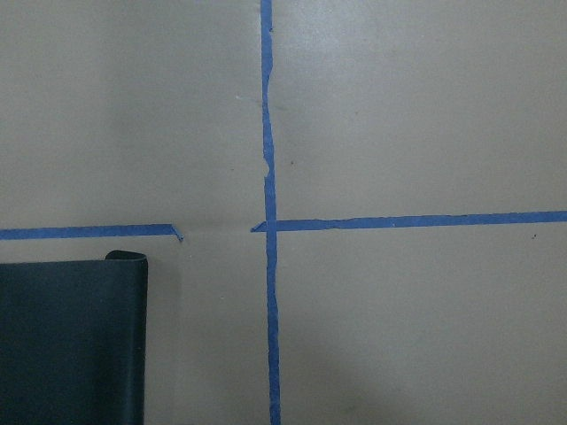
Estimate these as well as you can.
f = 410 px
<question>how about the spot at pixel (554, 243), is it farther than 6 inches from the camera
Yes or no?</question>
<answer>Yes</answer>
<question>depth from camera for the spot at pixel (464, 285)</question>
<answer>14.9 inches</answer>
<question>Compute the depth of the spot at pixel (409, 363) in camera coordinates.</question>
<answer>14.9 inches</answer>
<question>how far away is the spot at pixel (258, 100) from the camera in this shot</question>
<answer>14.6 inches</answer>
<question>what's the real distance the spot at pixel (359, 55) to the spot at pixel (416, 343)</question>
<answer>10.6 inches</answer>
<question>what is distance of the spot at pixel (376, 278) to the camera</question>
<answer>14.8 inches</answer>
